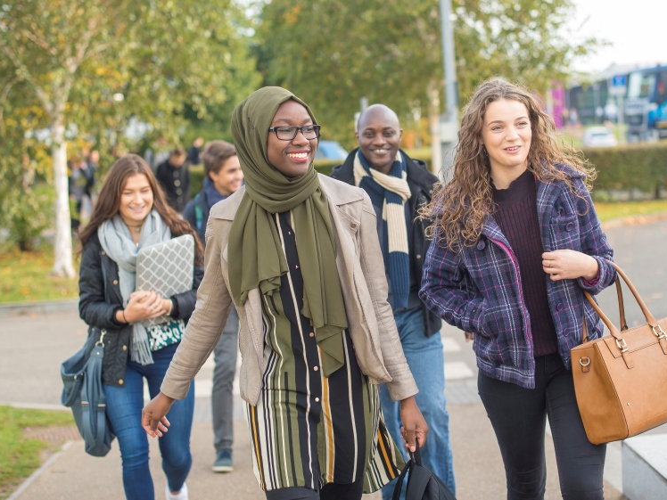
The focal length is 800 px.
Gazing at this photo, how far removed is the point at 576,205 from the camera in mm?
3073

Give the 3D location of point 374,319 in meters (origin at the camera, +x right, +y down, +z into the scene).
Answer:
(0.15, 0.26, 2.98)

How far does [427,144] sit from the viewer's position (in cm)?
4955

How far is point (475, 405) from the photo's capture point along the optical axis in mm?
6366

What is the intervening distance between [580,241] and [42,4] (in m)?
12.2

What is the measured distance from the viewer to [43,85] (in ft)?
46.6

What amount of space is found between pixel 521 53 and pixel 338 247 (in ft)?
63.7

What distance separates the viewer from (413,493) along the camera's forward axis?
9.42 feet

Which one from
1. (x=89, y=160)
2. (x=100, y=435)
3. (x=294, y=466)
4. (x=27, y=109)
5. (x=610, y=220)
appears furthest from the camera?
(x=89, y=160)

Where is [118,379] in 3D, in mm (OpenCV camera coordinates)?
(-1078, 648, 4030)

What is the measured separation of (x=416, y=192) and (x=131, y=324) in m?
1.65

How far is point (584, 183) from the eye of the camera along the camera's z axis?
3.12m

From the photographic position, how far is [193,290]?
435cm

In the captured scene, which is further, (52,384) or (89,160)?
(89,160)

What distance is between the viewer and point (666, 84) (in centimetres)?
3165

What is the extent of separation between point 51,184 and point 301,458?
17.4 meters

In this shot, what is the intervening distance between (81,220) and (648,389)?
2172 centimetres

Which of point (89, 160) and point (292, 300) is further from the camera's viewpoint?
point (89, 160)

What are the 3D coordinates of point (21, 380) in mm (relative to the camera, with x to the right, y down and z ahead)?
(-3221, 1346, 8347)

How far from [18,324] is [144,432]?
8567mm

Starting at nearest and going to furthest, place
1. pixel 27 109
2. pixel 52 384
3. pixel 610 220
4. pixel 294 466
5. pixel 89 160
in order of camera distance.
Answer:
pixel 294 466 → pixel 52 384 → pixel 27 109 → pixel 610 220 → pixel 89 160

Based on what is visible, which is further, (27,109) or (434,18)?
(434,18)

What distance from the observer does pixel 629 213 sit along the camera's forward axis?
19220 mm
